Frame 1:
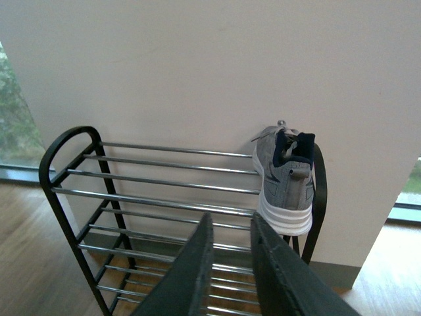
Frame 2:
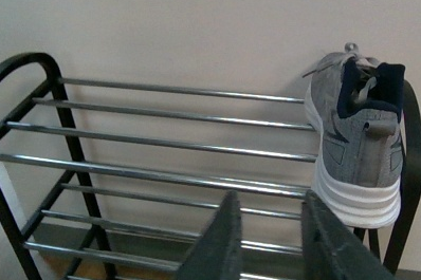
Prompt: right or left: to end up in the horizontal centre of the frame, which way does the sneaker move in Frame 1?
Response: left

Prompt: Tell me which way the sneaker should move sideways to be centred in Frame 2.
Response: left

